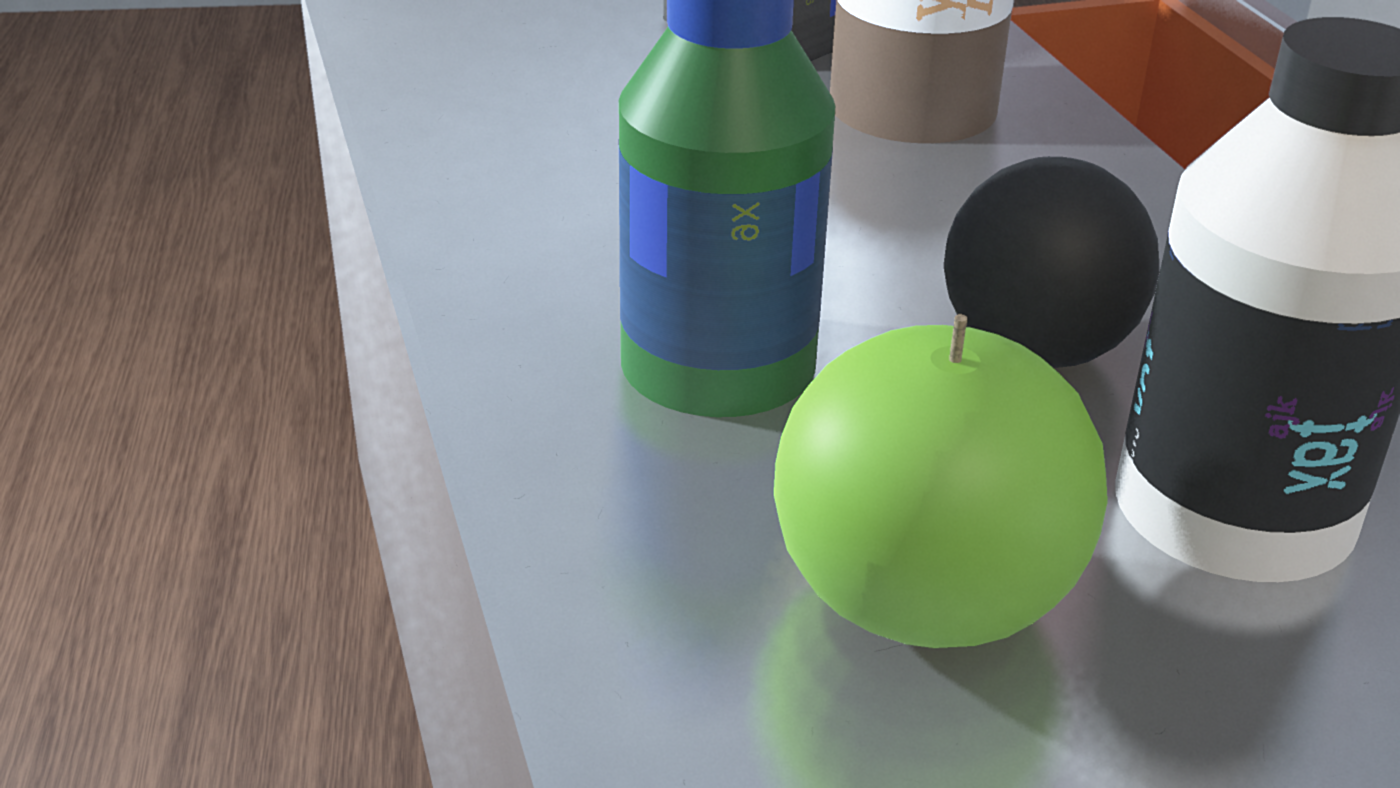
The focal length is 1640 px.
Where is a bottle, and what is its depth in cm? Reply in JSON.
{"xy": [1277, 322], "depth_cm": 34.2}
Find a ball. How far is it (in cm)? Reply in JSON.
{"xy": [1053, 259], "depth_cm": 41.3}
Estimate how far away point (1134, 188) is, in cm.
53.7
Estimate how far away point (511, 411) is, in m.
0.428
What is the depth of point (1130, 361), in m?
0.454
